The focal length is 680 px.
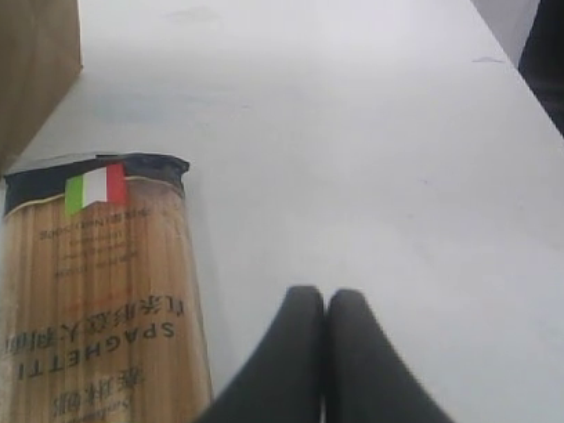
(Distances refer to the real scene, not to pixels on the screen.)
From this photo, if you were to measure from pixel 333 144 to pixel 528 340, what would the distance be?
0.629 ft

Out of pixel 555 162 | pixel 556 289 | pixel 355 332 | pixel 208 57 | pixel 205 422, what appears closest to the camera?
pixel 205 422

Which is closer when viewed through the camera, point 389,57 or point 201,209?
point 201,209

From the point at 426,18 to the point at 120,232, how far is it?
1.482ft

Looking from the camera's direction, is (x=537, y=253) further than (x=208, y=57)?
No

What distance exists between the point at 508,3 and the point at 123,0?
466mm

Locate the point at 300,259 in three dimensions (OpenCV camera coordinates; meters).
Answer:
(0.010, 0.026, 0.377)

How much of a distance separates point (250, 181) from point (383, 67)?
0.21 m

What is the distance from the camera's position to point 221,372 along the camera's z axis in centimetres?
31.5

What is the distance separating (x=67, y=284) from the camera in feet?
1.03

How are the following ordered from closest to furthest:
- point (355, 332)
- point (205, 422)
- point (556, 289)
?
point (205, 422) < point (355, 332) < point (556, 289)

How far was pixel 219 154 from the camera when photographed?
449 millimetres

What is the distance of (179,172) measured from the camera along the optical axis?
0.40 metres

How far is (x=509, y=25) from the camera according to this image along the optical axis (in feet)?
2.73

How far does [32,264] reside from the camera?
0.33 metres

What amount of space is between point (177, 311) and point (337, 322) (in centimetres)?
21.0

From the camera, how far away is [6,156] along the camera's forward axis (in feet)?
1.37

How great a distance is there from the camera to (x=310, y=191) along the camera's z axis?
42.5 centimetres

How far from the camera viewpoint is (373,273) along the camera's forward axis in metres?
0.37

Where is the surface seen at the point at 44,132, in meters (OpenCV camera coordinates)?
(-0.153, -0.052, 0.451)

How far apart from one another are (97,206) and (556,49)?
2.15 m

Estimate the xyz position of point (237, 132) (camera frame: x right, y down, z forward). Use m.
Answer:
(-0.031, -0.055, 0.473)
